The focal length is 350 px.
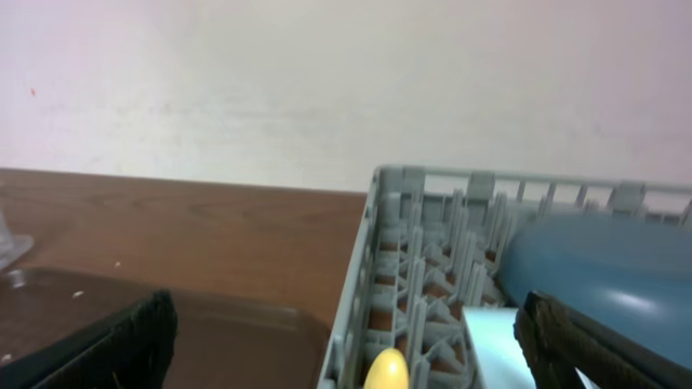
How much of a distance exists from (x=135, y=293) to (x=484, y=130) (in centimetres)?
53.8

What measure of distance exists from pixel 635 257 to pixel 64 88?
0.874 m

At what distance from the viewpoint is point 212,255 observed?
469 millimetres

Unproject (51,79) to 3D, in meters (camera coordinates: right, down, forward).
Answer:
(-0.540, -0.211, 0.644)

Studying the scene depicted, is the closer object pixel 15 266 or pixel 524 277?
pixel 524 277

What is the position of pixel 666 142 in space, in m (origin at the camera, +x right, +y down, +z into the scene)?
(0.494, -0.078, 0.530)

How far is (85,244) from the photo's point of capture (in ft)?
1.602

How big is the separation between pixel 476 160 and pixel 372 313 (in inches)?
13.48

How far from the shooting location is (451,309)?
0.369m

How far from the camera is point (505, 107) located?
0.544 metres

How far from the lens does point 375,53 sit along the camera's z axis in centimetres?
54.0

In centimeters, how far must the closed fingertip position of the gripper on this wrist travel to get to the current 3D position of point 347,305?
15.9

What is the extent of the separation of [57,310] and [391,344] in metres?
0.355

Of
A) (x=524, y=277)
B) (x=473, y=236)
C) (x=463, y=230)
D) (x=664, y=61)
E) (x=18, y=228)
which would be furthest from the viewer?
(x=18, y=228)

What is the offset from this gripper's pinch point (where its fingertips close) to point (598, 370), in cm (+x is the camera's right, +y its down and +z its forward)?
(4.8, -0.2, -2.9)

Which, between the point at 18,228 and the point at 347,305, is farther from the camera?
the point at 18,228

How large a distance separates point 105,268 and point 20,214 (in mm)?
261

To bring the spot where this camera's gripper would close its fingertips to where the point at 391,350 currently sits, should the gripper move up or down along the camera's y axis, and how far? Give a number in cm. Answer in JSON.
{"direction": "down", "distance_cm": 9.0}

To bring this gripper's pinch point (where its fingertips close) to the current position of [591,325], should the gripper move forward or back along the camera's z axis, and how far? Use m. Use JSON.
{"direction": "back", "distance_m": 0.020}

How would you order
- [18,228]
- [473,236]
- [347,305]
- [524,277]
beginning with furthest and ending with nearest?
[18,228]
[473,236]
[524,277]
[347,305]

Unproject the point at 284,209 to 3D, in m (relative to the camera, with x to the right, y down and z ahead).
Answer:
(-0.097, 0.027, 0.588)

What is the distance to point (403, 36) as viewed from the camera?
525 mm

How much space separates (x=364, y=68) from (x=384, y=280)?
1.083 feet

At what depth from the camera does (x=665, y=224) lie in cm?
32.7

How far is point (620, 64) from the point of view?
1.633 ft

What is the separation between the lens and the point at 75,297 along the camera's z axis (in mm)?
390

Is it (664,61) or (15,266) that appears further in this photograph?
(664,61)
